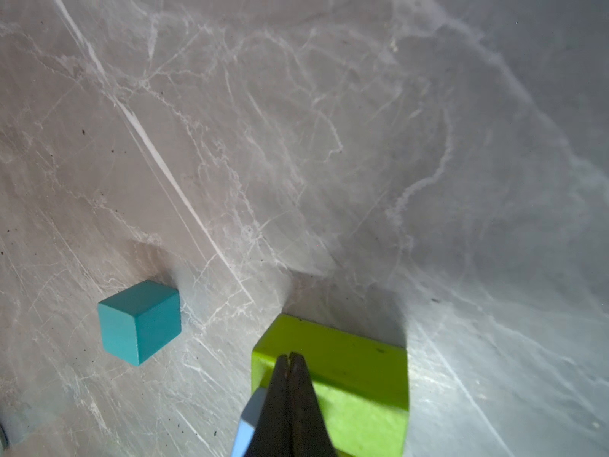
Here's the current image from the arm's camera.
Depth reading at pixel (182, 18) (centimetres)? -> Its depth is about 11.8 centimetres.
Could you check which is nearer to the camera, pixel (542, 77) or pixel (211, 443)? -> Pixel (542, 77) is nearer.
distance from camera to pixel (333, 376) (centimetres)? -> It's about 9.8 centimetres away.
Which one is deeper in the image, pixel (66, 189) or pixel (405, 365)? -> I think pixel (66, 189).
